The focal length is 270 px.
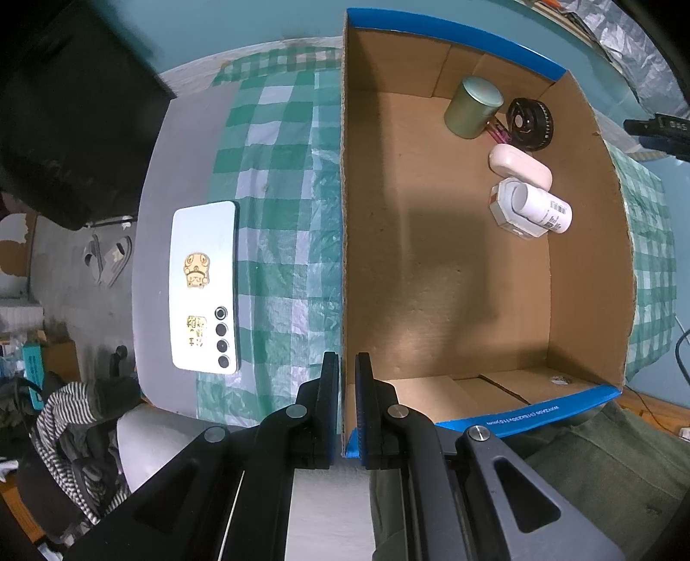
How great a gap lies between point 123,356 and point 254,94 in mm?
1262

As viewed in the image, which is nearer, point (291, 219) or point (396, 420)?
point (396, 420)

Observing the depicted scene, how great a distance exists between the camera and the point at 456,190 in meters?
0.220

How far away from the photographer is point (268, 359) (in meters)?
0.219

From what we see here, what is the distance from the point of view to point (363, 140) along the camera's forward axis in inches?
8.75

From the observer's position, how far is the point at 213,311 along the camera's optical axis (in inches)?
8.54

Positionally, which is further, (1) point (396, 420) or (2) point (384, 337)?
(2) point (384, 337)

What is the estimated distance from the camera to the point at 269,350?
21.9cm

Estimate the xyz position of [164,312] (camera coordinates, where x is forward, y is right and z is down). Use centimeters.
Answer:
(22.2, -18.0, 2.3)

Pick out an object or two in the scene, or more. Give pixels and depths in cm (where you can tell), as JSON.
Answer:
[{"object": "phone", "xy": [205, 284], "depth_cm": 21.8}, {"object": "green tin", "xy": [472, 108], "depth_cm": 17.4}, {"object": "cardboard box", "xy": [594, 268]}, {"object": "grey worktop", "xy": [181, 172], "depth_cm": 22.6}]

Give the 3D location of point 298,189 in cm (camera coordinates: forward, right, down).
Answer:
(22.3, -4.0, -9.0)

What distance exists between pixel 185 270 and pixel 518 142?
0.367m

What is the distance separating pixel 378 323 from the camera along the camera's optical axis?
0.218 metres

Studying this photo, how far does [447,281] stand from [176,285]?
0.825 ft

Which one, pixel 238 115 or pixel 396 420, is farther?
pixel 238 115

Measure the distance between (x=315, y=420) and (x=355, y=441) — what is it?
0.055m

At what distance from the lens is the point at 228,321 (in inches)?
8.53

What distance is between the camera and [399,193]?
22.1 centimetres
